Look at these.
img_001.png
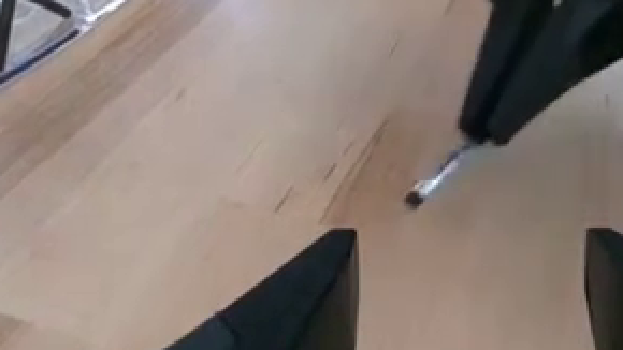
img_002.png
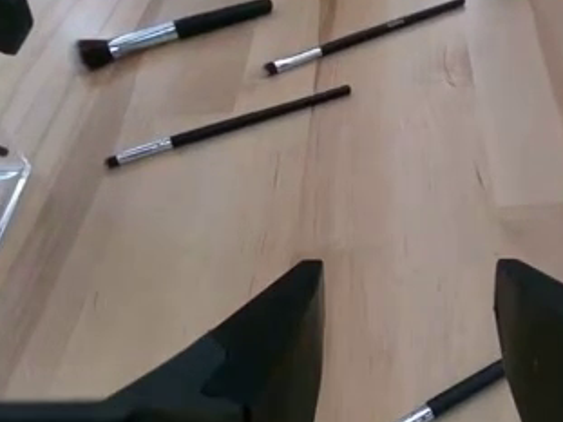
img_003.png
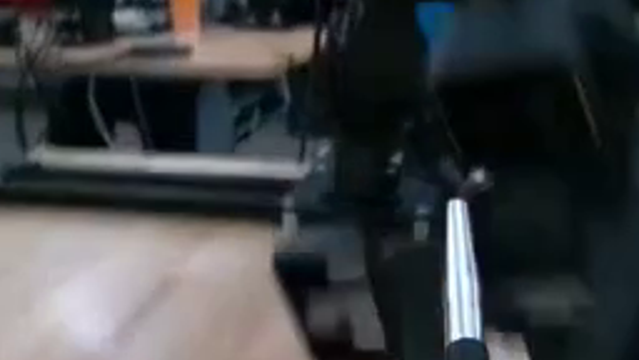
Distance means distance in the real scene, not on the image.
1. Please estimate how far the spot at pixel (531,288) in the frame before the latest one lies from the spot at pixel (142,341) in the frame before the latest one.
They're about 7.8 inches apart.
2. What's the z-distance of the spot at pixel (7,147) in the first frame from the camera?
It's 11.2 inches away.
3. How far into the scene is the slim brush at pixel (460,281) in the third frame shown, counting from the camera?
4.8 inches or so.
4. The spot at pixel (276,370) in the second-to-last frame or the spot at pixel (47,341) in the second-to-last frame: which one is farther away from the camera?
The spot at pixel (47,341) in the second-to-last frame is further away.
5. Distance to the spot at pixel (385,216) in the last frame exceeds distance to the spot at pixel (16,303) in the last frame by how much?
Estimated 4.3 inches.
